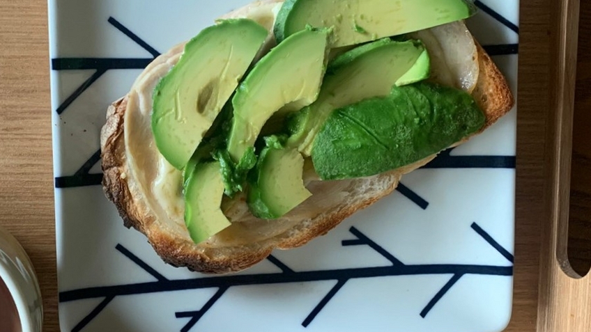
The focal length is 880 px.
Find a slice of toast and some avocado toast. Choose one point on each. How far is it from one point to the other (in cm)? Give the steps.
Slice of toast: at (329, 200), depth ≈ 37.4 cm
Avocado toast: at (238, 133), depth ≈ 34.5 cm
Difference in the image plane ≈ 4.9 cm
Depth difference = 37.4 - 34.5 = 2.9 cm
Total distance = √(difference in the image plane² + depth difference²) = √(4.9² + 2.9²) = 5.7 cm
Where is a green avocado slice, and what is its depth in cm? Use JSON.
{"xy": [373, 4], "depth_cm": 34.9}
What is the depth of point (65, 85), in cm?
37.3
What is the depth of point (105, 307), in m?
0.38
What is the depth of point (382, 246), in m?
0.39
